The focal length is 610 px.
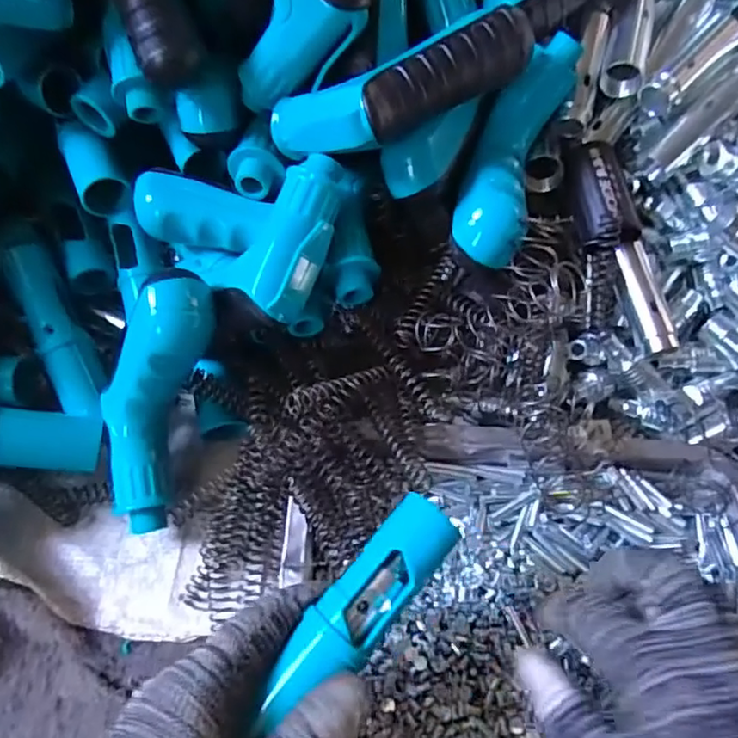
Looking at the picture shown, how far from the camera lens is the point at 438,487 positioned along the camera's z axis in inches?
13.61

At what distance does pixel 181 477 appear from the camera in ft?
1.203

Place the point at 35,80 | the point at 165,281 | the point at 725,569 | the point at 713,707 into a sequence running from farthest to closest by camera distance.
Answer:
the point at 35,80
the point at 725,569
the point at 165,281
the point at 713,707

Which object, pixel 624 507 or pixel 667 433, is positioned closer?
pixel 624 507

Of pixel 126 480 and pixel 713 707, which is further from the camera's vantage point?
pixel 126 480

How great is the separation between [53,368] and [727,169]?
415 millimetres

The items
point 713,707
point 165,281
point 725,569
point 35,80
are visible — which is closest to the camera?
point 713,707

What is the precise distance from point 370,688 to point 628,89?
36.2cm

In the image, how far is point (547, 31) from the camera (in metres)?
0.347

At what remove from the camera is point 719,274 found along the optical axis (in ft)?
1.255

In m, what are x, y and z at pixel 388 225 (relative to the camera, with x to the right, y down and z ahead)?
(0.011, -0.084, 0.361)

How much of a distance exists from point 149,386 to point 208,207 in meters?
0.111

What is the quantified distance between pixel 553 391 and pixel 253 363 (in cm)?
17.8

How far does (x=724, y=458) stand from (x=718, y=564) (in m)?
0.058

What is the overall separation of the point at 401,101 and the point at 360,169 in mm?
50

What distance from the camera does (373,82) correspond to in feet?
0.934

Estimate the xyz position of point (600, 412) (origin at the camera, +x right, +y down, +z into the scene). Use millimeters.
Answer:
(147, 28, 390)

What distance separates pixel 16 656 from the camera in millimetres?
318

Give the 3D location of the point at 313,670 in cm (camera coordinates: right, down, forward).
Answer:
(-2.1, 11.4, 23.2)

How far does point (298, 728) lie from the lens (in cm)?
21.2

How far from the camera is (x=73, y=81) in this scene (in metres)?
0.362

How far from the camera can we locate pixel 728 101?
362mm

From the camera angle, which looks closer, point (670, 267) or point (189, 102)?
point (189, 102)
